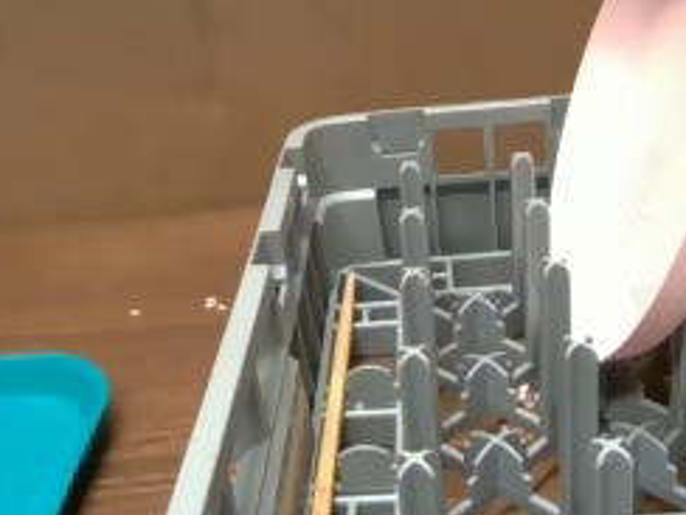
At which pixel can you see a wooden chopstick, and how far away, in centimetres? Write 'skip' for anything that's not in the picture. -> x=324, y=468, 35cm
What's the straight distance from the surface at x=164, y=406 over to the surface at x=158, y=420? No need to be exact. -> about 1cm
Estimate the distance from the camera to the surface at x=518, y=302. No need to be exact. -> about 45cm
